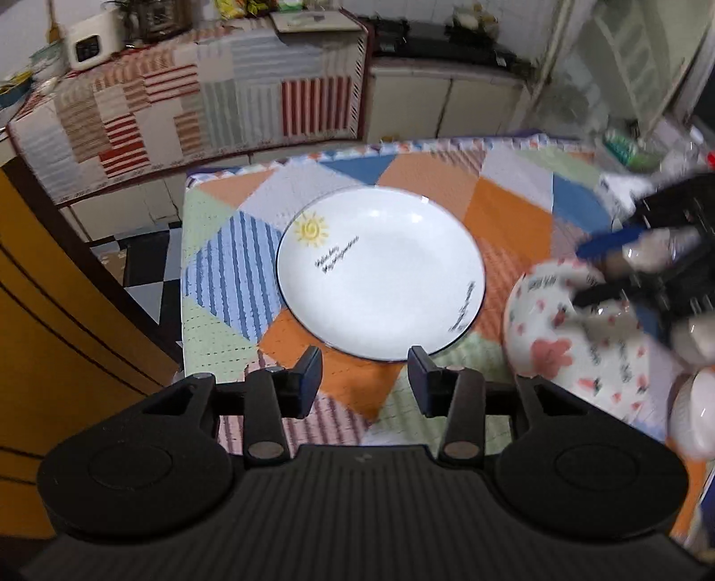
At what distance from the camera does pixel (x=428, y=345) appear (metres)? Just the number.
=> 0.299
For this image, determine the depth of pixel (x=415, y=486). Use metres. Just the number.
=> 0.051
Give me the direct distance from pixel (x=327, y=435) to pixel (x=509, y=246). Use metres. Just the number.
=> 0.314
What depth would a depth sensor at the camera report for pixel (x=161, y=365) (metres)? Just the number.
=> 0.495
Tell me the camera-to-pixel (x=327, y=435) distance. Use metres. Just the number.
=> 0.261
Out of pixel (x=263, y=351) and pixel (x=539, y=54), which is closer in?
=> pixel (x=263, y=351)
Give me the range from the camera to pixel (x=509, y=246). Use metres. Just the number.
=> 0.401
